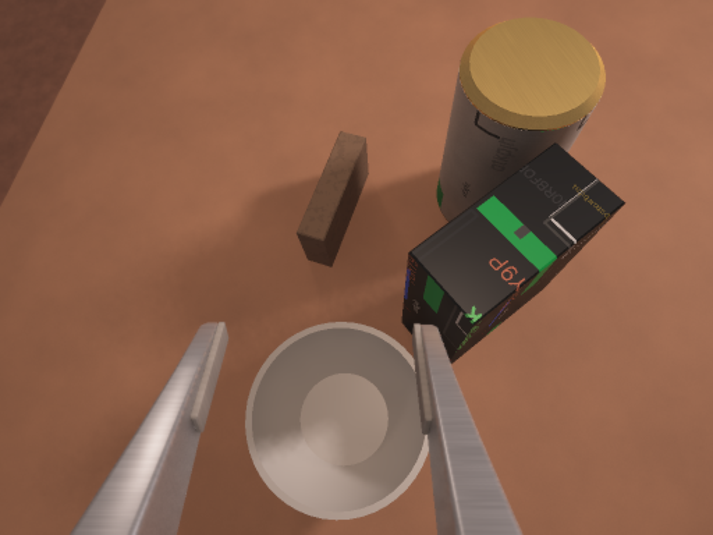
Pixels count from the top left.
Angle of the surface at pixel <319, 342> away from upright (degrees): 28 deg
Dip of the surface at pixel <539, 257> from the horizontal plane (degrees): 1 deg
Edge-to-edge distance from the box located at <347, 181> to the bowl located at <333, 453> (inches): 1.9 inches
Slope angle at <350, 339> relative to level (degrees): 62 deg
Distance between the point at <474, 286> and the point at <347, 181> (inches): 5.2 inches
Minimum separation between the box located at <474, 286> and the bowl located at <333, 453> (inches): 0.6 inches
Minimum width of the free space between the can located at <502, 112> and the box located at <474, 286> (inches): 0.2 inches
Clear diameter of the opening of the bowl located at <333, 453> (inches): 3.6 inches
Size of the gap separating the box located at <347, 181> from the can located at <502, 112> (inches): 2.0 inches
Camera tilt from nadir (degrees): 22 deg
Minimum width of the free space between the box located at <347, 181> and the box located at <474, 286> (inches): 2.3 inches
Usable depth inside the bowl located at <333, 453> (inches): 1.3 inches
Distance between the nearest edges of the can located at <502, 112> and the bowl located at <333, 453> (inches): 3.7 inches
